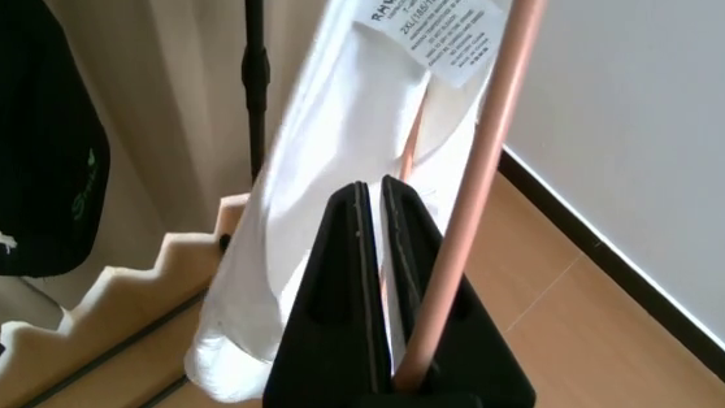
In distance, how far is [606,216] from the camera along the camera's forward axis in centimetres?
131.7

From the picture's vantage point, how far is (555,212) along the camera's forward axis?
1441 millimetres

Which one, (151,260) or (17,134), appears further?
(151,260)

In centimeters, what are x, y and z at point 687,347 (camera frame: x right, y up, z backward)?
(96.5, -42.8, -128.5)

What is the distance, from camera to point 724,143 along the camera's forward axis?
3.293ft

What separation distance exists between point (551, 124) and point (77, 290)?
1.403 m

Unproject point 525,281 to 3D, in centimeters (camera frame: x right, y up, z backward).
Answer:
(50.6, -24.3, -133.8)

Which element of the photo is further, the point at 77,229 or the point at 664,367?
the point at 664,367

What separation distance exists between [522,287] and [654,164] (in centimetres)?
48.7

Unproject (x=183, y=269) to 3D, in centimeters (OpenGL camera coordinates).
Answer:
(-51.2, -18.8, -117.6)

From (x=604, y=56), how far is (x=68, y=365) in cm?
155.7

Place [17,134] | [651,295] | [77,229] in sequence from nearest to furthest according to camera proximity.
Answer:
[17,134]
[77,229]
[651,295]

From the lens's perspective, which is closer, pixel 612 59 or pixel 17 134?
pixel 17 134

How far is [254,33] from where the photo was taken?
0.470 metres

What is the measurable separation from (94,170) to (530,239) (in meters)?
1.278

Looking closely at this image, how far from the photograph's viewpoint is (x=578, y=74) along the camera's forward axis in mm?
1182

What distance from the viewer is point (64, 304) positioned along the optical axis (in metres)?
1.017

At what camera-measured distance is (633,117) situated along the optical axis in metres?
1.124

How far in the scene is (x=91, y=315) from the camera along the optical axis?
1062 millimetres

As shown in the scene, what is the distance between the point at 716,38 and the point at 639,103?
0.198 meters

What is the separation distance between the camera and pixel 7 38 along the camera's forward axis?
0.386 meters

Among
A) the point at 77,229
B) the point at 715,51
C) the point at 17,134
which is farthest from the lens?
the point at 715,51

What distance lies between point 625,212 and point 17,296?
5.205 feet
